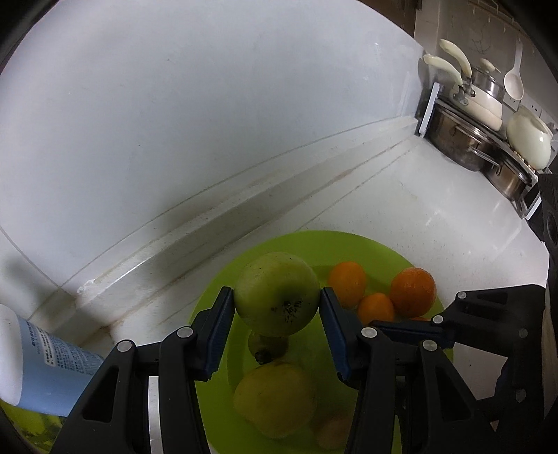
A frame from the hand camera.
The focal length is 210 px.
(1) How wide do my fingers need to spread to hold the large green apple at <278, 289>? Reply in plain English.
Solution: To fit around the large green apple at <278, 289>, the fingers should spread 0.04 metres.
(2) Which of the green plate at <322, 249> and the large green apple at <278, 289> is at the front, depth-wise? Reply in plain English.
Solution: Depth-wise, of the green plate at <322, 249> and the large green apple at <278, 289>, the nearer is the large green apple.
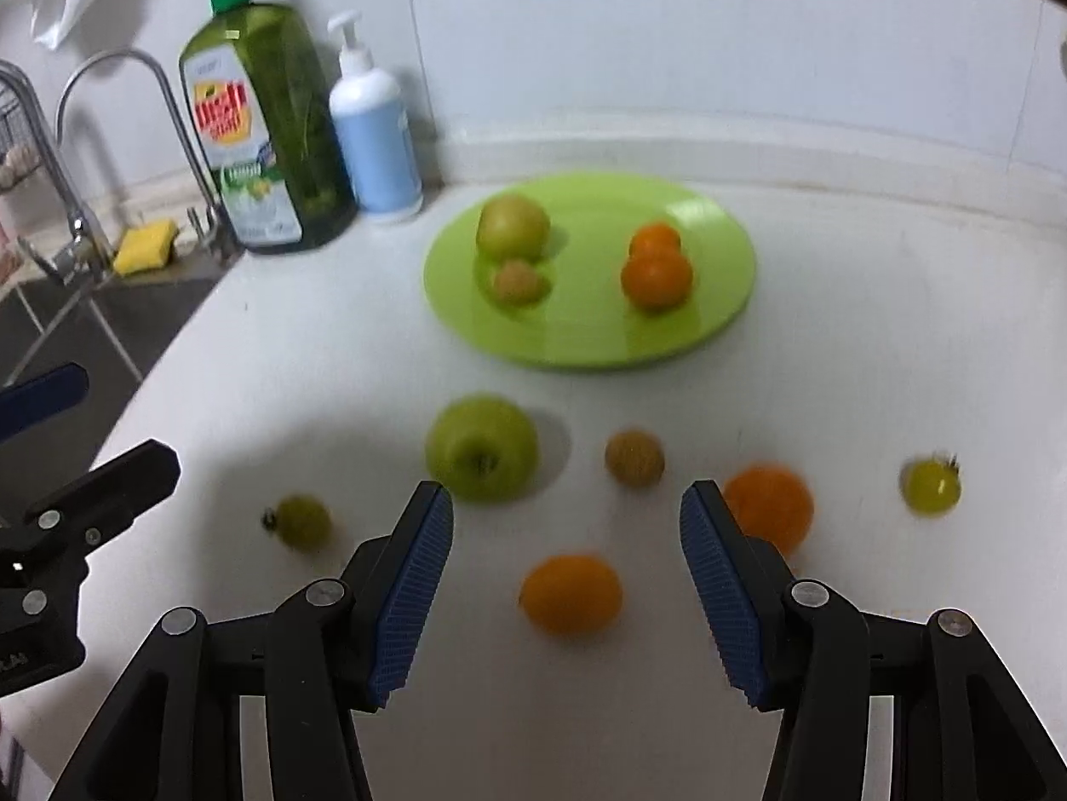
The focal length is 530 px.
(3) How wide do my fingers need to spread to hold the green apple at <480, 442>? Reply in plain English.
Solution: To fit around the green apple at <480, 442>, the fingers should spread 0.05 metres.
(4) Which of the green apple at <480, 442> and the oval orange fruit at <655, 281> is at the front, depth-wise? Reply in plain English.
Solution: Depth-wise, of the green apple at <480, 442> and the oval orange fruit at <655, 281>, the nearer is the green apple.
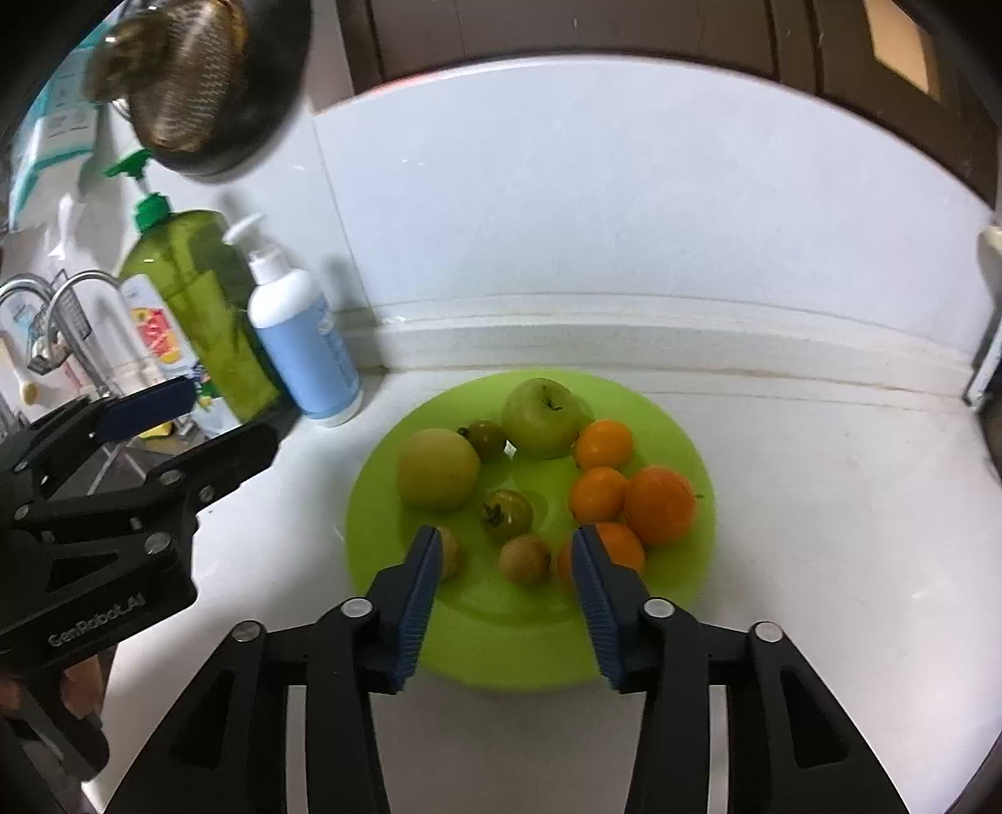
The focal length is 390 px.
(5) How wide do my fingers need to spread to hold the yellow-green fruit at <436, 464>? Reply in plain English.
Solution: To fit around the yellow-green fruit at <436, 464>, the fingers should spread 0.05 metres.
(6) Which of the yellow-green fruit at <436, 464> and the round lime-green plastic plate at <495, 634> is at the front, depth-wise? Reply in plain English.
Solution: Depth-wise, of the yellow-green fruit at <436, 464> and the round lime-green plastic plate at <495, 634>, the nearer is the round lime-green plastic plate.
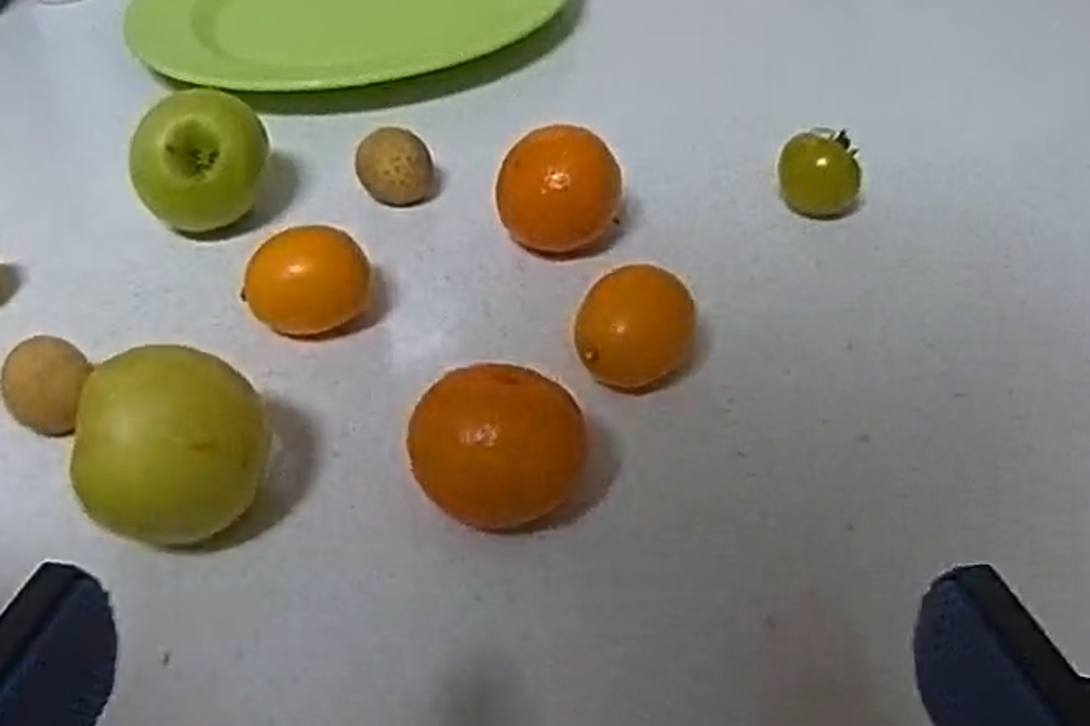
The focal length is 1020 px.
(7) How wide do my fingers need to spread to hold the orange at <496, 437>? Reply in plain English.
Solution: To fit around the orange at <496, 437>, the fingers should spread 0.04 metres.
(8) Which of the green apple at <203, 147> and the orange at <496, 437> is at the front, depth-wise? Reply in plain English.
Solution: Depth-wise, of the green apple at <203, 147> and the orange at <496, 437>, the nearer is the orange.
